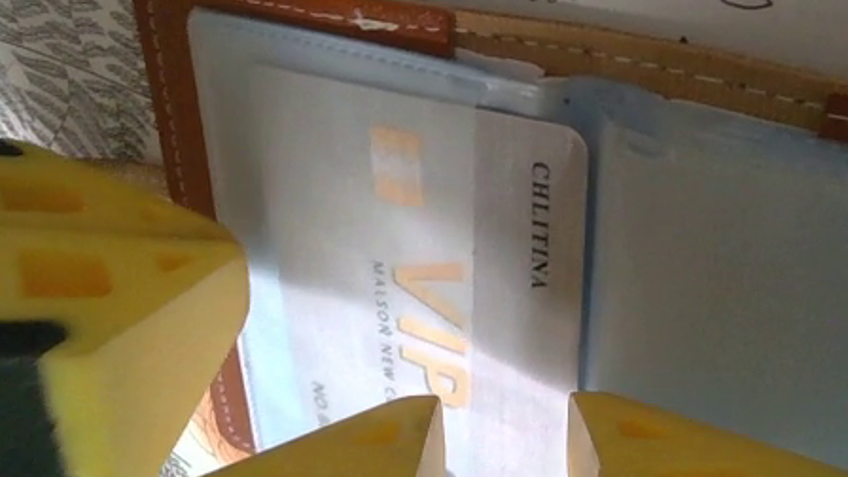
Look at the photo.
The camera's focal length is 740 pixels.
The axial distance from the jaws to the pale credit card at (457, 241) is 2 cm.
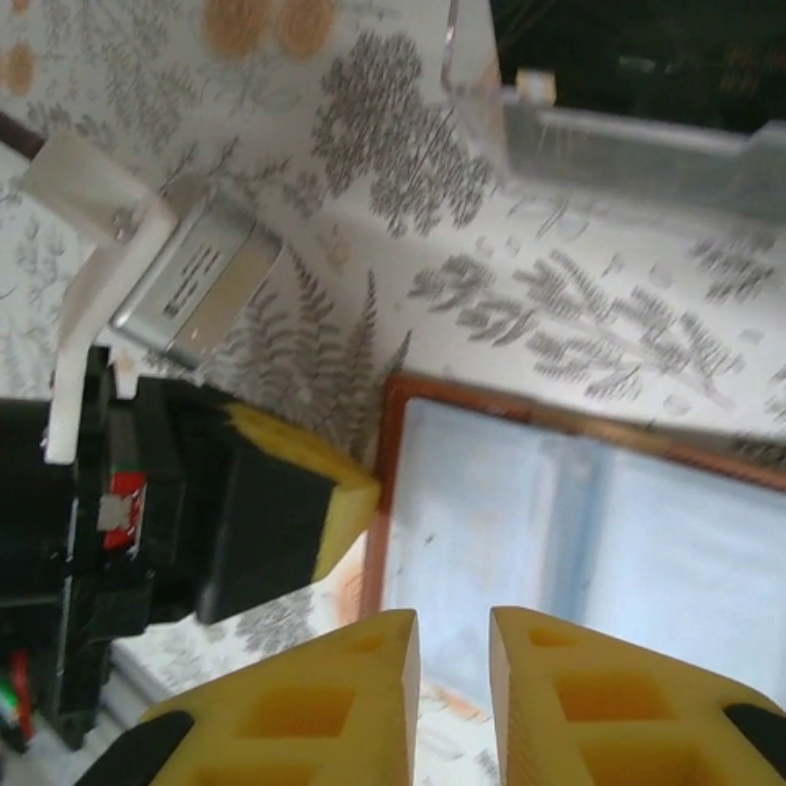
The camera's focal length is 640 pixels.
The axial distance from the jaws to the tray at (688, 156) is 8 cm.
